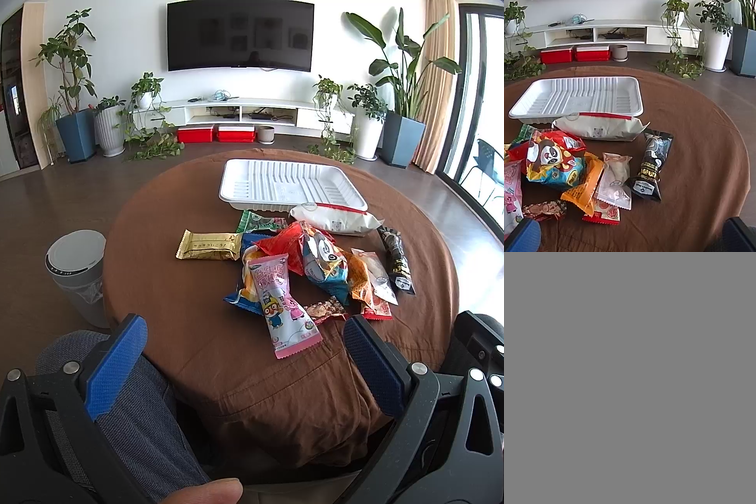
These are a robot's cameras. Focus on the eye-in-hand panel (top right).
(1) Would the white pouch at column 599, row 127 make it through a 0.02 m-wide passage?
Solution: no
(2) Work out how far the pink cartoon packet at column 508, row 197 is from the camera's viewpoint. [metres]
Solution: ~0.199 m
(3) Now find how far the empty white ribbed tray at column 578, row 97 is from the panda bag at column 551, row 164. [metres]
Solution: ~0.341 m
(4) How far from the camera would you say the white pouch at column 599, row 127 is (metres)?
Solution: ~0.362 m
